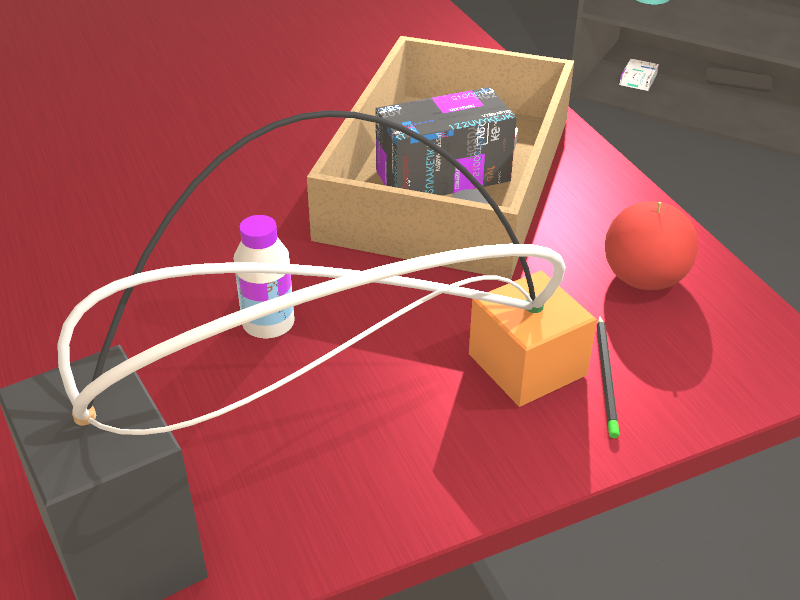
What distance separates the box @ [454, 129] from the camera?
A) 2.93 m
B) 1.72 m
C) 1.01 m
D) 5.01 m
C

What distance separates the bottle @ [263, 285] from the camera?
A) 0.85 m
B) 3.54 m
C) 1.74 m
A

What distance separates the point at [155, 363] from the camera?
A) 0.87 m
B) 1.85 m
A

